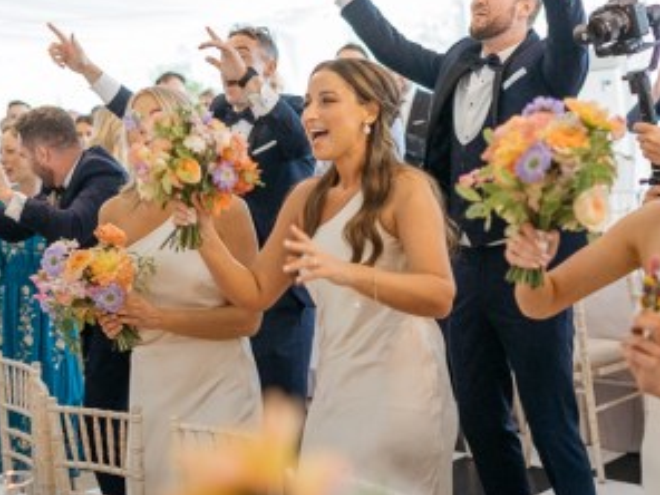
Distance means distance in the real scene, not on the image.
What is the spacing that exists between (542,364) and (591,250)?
2.56 ft

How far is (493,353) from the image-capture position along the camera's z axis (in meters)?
3.34

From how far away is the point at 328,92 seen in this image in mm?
2910

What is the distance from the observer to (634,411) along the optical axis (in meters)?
4.69

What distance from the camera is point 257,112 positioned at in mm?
4381

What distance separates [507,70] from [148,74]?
1319 cm

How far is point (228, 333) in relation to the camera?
3251mm

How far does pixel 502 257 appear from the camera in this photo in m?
3.23

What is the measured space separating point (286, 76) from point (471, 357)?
1040 cm

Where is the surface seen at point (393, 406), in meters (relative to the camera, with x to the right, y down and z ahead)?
(0.15, 0.37, 2.77)

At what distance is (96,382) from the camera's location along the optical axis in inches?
151

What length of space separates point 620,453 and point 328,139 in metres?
2.47

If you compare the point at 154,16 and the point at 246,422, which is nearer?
the point at 246,422

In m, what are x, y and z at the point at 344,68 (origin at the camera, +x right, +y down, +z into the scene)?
(0.04, -0.44, 2.94)

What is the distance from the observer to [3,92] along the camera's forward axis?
16.2 metres

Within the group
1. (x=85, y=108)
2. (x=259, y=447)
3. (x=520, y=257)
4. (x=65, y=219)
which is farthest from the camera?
(x=85, y=108)

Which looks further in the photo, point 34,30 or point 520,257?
point 34,30

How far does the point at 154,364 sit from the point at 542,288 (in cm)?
129

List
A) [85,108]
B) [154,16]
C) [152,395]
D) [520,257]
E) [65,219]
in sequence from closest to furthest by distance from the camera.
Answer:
1. [520,257]
2. [152,395]
3. [65,219]
4. [154,16]
5. [85,108]

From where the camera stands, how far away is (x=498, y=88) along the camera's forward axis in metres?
3.30

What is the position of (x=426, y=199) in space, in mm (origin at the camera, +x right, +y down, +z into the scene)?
(230, -114, 2806)

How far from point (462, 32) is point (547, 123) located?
10.3m
